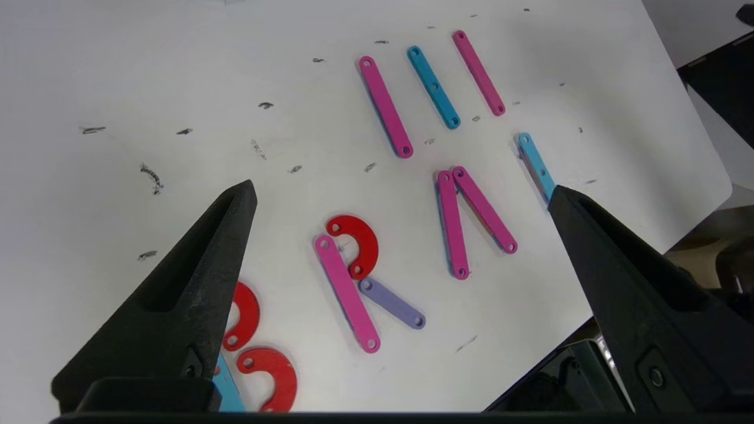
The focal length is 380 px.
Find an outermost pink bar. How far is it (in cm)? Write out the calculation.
Pixel: (326, 248)
Endpoints: (320, 236), (374, 352)
Size in the image = sqrt((374 - 320)**2 + (352 - 236)**2) = 128 px
Actual size ~ 13.3 cm
Depth = focal length * actual size / size in the image = 380 * 13.3 / 128 = 39.5 cm
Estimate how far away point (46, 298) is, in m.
0.313
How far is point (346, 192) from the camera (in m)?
0.423
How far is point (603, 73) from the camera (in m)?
0.618
